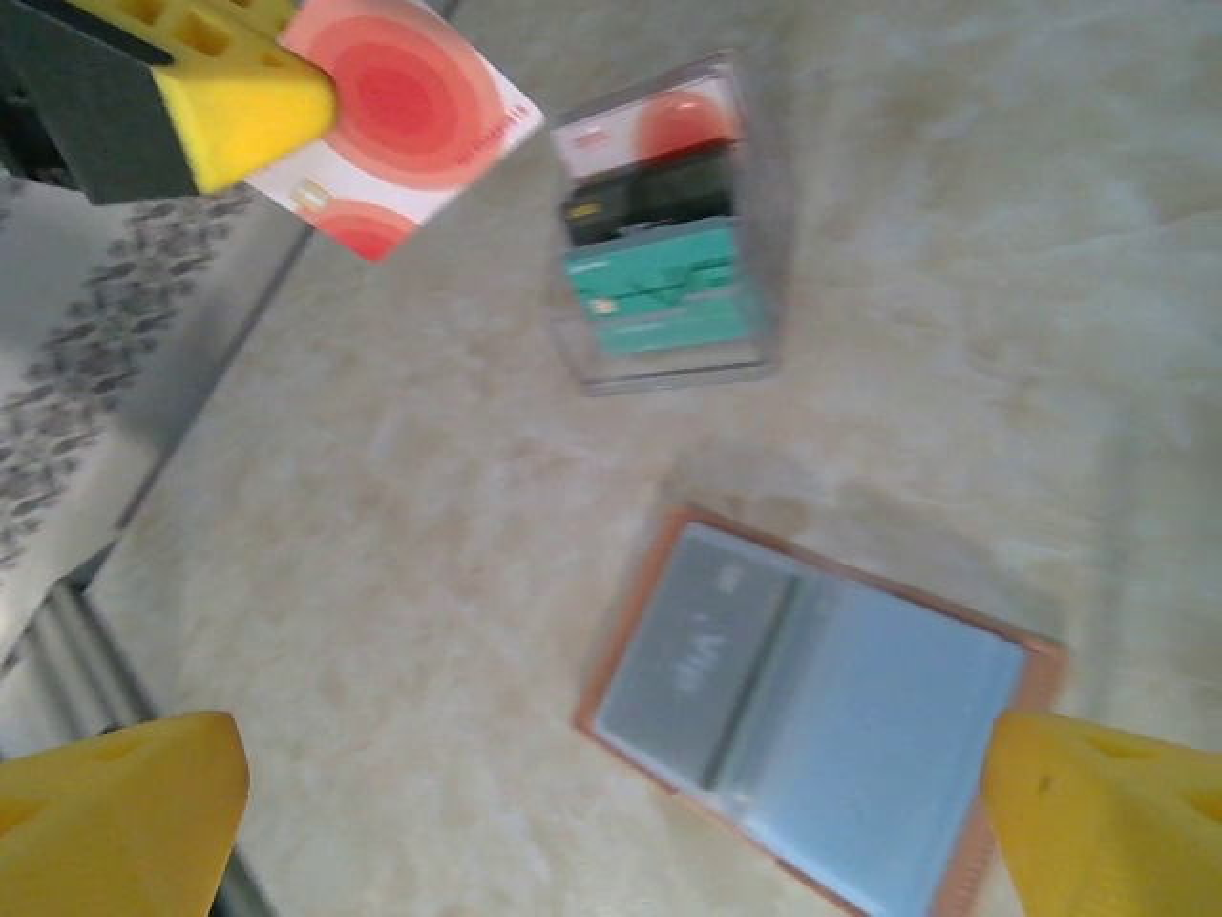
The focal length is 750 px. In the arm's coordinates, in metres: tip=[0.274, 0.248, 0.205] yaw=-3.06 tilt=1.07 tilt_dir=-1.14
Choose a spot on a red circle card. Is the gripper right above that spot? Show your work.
Red circle card: at (392, 125)
Spot straight below the gripper: (935, 831)
Error right in the picture ≈ -0.059 m
Error up in the picture ≈ 0.153 m
Picture right, in the arm's axes = (cos(yaw), sin(yaw)) = (cos(-3.06), sin(-3.06)) = (-0.997, -0.082)
Picture up, in the arm's axes = (-sin(yaw), cos(yaw)) = (0.082, -0.997)
Move = error right * picture right + error up * picture up = -0.059 * (-0.997, -0.082) + 0.153 * (0.082, -0.997) = (0.071, -0.148) m
Target = tip + move = (0.274, 0.248) + (0.071, -0.148) = (0.345, 0.100) m
Length of the move = sqrt(0.071^2 + (-0.148)^2) = 0.164 m
Lined up (within 0.02 m)? 0.164 >= 0.02, so no
